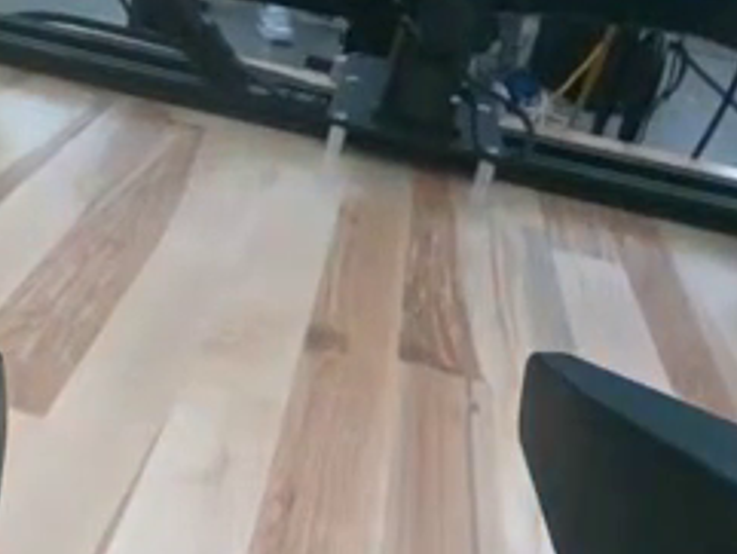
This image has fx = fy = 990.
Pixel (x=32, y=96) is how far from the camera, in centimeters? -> roughly 67.5 cm
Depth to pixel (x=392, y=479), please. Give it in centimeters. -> roughly 39.7 cm
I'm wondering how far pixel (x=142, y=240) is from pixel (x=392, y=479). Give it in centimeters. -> roughly 20.2 cm
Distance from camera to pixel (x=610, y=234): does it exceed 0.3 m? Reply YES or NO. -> YES
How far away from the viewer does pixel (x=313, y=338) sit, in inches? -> roughly 18.7 in
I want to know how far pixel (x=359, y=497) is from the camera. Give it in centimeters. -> roughly 37.9 cm
